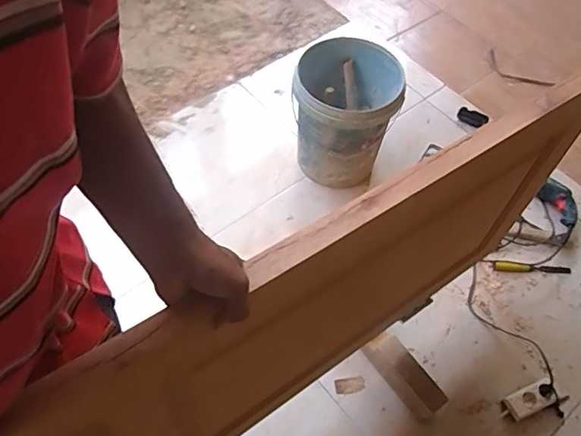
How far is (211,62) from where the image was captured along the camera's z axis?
1.933m

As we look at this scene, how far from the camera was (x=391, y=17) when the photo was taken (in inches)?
85.00

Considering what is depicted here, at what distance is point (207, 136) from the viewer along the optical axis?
173.2 cm

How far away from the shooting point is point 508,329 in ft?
4.643

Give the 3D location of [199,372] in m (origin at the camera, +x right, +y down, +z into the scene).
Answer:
(-0.116, 0.197, 0.646)

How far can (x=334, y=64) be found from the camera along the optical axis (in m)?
1.568

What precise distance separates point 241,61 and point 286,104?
0.273 meters

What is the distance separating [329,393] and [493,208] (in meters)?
0.638

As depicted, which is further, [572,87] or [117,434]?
[572,87]

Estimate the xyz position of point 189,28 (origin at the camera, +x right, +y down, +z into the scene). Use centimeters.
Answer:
(-40.4, -75.5, 202.1)

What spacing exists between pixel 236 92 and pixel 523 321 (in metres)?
1.242

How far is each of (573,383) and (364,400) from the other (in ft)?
1.855

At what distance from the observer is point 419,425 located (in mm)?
1272

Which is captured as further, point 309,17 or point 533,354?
point 309,17

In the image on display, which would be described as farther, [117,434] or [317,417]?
[317,417]

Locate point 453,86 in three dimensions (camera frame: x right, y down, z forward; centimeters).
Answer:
(64.4, -51.8, 200.7)

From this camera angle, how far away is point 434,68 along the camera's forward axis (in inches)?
80.03

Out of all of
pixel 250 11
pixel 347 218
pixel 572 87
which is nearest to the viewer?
pixel 347 218

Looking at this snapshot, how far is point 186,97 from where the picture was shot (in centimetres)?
181.9

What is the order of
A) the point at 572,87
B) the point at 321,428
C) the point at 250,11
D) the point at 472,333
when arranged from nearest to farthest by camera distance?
1. the point at 572,87
2. the point at 321,428
3. the point at 472,333
4. the point at 250,11

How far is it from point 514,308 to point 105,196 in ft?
4.270

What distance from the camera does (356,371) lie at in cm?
133.1

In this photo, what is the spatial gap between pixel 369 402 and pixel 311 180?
71.6 cm
